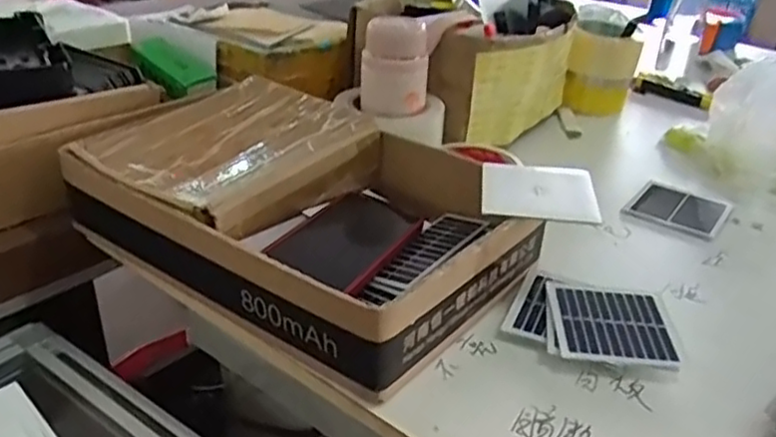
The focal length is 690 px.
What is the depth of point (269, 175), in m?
0.546
